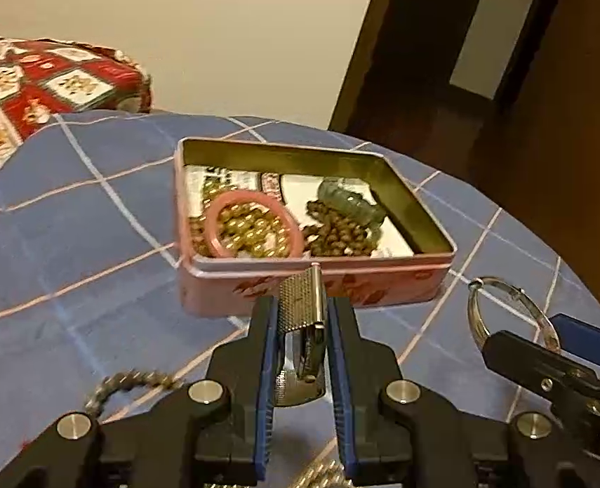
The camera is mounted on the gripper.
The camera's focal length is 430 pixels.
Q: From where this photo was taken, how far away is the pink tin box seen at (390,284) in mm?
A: approx. 300 mm
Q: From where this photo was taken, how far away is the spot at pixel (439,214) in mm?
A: approx. 429 mm
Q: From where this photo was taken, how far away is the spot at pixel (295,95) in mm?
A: approx. 1474 mm
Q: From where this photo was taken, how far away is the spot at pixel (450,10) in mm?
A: approx. 2637 mm
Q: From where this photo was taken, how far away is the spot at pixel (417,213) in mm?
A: approx. 360 mm
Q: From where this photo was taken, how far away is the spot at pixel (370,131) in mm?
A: approx. 2130 mm
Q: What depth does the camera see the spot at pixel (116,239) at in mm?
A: approx. 292 mm
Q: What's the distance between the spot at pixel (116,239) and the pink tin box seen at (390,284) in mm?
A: approx. 197 mm
